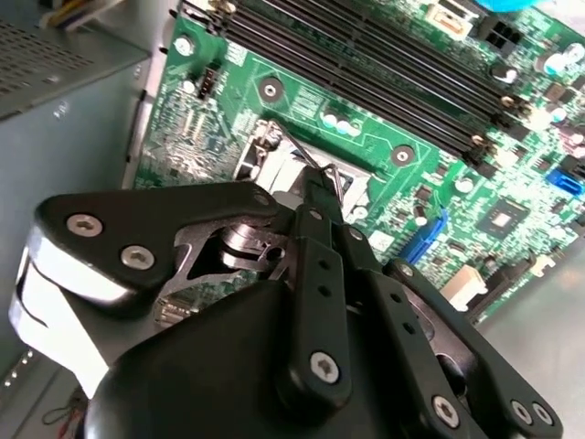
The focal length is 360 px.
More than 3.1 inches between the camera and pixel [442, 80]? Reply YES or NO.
YES

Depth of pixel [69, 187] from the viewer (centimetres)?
14.4 centimetres.

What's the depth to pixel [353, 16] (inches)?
Maybe 5.9 inches.

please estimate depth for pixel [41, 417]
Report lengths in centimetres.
Maybe 17.2 centimetres.

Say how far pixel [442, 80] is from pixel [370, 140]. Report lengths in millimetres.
About 42 millimetres.

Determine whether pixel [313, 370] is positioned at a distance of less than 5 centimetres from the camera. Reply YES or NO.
NO

